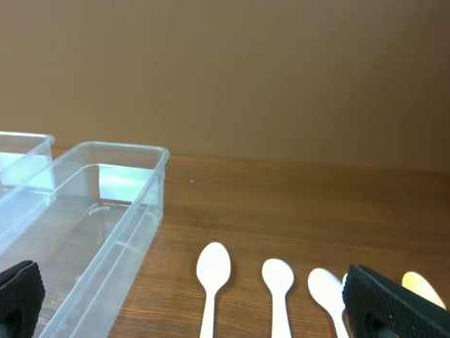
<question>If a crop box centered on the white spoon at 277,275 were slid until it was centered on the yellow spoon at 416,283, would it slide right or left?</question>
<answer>right</answer>
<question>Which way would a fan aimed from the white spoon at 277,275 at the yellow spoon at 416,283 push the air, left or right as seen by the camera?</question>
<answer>right</answer>
